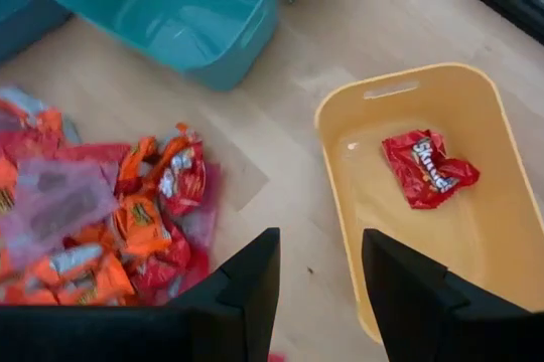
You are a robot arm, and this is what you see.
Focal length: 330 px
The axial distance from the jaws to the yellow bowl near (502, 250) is 14.2 centimetres.
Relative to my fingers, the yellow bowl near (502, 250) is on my right.
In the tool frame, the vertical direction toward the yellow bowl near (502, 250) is down.
